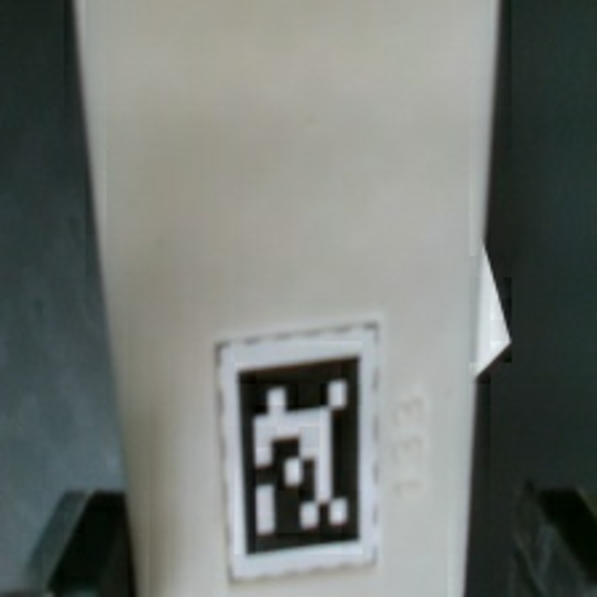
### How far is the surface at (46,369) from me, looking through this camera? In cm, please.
Around 25.5 cm.

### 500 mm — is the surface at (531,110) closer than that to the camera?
Yes.

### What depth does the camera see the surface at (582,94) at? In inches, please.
Around 8.5 in.

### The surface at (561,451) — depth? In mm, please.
251 mm or so.

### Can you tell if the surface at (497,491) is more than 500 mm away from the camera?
No.

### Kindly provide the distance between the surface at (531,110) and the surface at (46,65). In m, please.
Straight line: 0.253 m.

